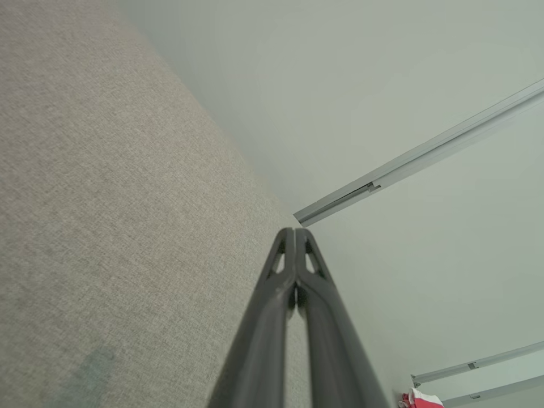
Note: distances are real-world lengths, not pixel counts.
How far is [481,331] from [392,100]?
1.00 meters

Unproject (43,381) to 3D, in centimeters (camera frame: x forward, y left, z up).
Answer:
(12.8, 10.5, -8.1)

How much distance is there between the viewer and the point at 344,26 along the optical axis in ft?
1.98

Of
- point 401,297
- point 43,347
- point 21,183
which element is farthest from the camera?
point 401,297

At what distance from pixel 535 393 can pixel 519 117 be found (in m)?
1.00

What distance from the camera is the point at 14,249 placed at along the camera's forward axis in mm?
145

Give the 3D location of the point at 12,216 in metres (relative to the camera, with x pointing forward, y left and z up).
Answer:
(0.151, 0.134, -0.006)

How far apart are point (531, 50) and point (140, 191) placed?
825 millimetres

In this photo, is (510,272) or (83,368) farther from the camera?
(510,272)

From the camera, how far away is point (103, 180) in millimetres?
204

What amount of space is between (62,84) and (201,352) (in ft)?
0.73

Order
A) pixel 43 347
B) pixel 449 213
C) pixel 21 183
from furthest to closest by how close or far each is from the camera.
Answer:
1. pixel 449 213
2. pixel 21 183
3. pixel 43 347

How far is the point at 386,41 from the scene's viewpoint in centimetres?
60.4

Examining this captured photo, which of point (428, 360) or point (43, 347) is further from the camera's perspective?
point (428, 360)

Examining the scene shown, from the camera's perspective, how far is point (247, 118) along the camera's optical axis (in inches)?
28.54

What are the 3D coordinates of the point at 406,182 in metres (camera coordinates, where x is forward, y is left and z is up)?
(0.771, -0.386, 0.063)

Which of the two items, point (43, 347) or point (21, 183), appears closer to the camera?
point (43, 347)

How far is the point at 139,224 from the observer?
20.9 cm

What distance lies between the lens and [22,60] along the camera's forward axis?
20.3cm

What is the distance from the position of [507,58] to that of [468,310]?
861 millimetres

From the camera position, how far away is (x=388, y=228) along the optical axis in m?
0.85

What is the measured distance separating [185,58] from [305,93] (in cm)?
28.7

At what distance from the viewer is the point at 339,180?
781 mm
